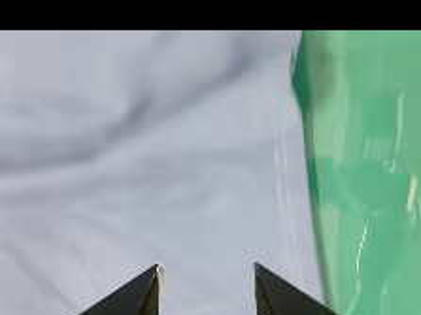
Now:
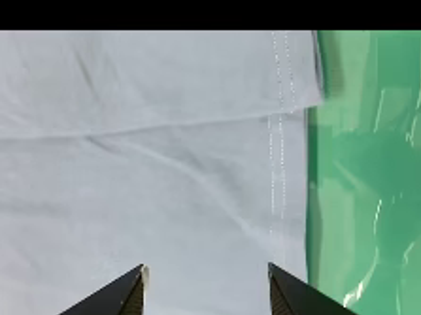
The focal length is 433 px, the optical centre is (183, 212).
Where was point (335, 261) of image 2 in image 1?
out of view
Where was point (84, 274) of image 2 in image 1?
out of view
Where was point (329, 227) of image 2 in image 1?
hidden
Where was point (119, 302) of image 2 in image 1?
on the gripper
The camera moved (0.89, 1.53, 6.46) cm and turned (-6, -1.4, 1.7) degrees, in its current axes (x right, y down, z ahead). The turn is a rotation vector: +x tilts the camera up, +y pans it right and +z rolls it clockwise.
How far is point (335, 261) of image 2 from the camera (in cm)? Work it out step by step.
In image 1: out of view, so can't triangulate
Depth ≈ 28.1 cm
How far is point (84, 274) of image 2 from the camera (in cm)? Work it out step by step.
In image 1: out of view, so can't triangulate
Depth ≈ 36.5 cm
